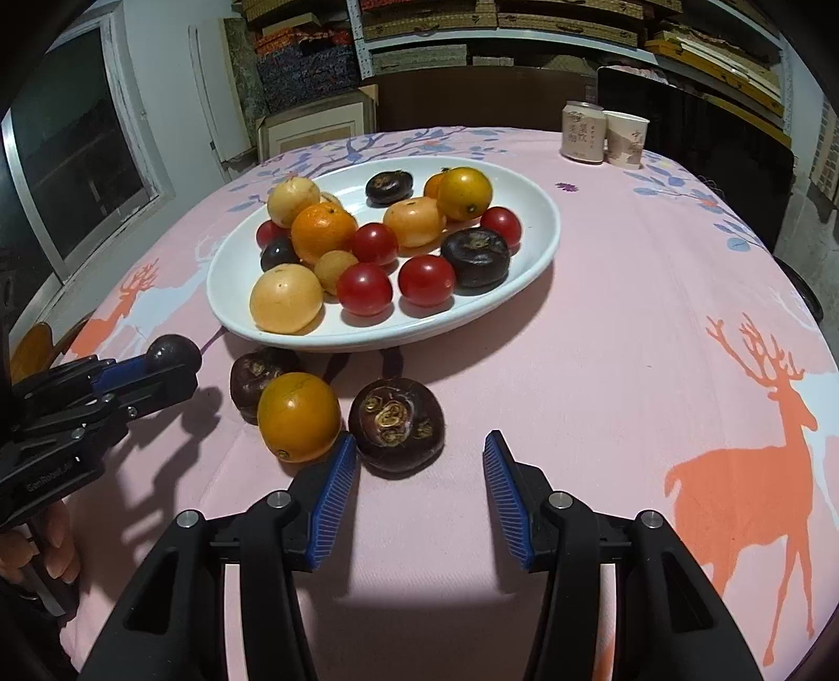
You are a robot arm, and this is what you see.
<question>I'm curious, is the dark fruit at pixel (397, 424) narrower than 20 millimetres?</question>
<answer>no</answer>
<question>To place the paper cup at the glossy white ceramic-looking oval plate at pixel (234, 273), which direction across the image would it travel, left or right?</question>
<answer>left</answer>
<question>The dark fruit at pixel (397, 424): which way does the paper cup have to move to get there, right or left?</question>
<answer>left</answer>
